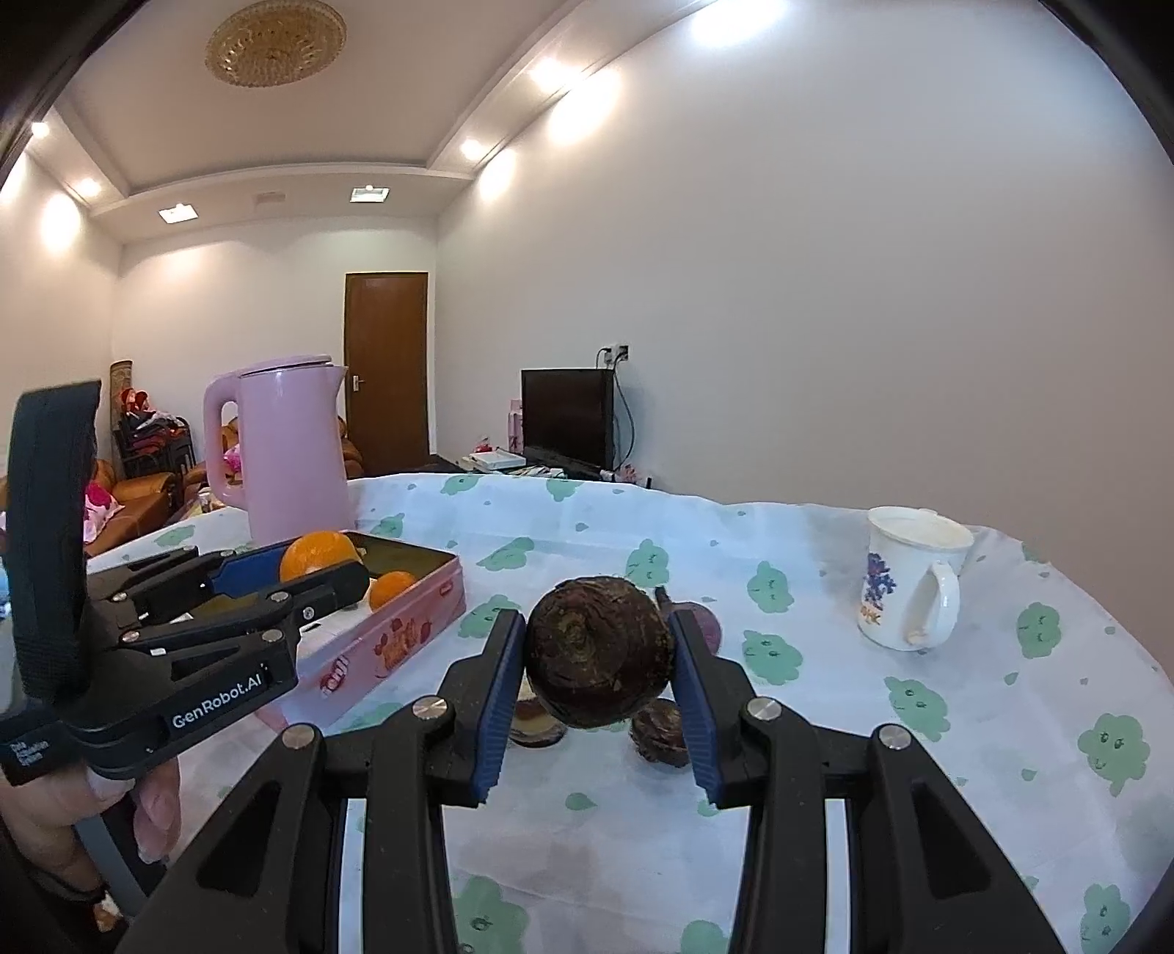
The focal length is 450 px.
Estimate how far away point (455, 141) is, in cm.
244.1
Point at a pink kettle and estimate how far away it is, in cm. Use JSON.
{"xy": [291, 492], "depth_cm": 41.7}
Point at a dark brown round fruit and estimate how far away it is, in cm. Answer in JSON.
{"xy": [596, 637], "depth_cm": 10.6}
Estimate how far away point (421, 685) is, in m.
0.262
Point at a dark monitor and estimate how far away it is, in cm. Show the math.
Position in the image: (564, 402)
Opposite edges: (566, 463), (567, 369)
Size in the image = √((567 - 566)² + (463 - 369)²) = 94 px
Actual size ≈ 45.2 cm
Depth = focal length × actual size / size in the image = 450 × 45.2 / 94 = 216.4 cm
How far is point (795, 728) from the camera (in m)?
0.069
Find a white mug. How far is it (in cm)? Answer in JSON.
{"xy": [919, 551], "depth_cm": 26.1}
